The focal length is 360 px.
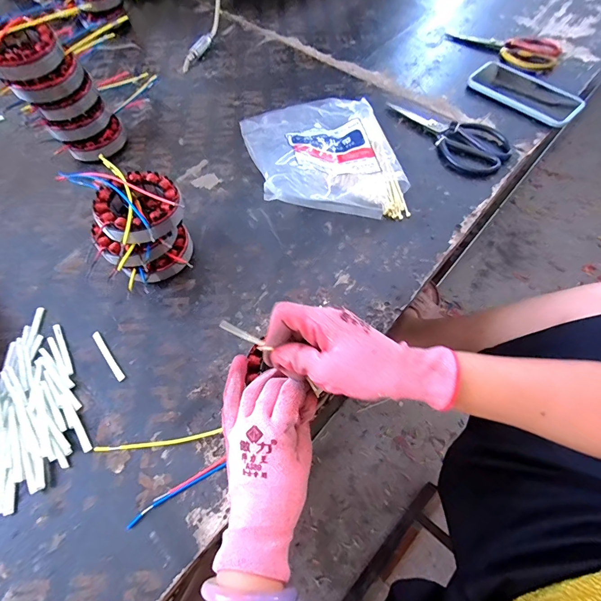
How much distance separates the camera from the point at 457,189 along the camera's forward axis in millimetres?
488

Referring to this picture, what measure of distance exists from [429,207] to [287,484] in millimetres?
381

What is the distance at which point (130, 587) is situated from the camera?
290 mm

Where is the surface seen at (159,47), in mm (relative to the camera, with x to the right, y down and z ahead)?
(-266, -479, 677)

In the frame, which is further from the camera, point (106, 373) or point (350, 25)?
point (350, 25)

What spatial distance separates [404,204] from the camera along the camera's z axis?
1.552 ft

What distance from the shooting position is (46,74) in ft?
1.40

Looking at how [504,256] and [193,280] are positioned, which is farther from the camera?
[504,256]

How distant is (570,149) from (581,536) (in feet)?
4.46

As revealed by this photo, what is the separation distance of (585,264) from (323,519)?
1.02 meters

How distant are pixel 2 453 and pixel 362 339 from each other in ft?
1.14

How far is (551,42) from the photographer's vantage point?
2.113 ft

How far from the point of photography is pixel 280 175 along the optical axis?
1.353 feet

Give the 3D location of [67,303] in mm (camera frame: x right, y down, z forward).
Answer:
(-271, 3, 416)

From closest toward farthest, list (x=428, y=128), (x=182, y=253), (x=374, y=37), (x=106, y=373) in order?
(x=106, y=373)
(x=182, y=253)
(x=428, y=128)
(x=374, y=37)

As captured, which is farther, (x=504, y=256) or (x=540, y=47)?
(x=504, y=256)

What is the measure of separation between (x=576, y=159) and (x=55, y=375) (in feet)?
5.22

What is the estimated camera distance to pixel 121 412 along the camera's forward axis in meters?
0.36

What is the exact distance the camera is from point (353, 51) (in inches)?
25.80

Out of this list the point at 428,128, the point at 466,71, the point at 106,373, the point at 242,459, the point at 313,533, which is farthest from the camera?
the point at 313,533

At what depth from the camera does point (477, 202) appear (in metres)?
0.48

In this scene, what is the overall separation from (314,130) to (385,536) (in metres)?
0.82

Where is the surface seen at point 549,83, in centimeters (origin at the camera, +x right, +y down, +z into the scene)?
(41.3, -36.0, 59.2)
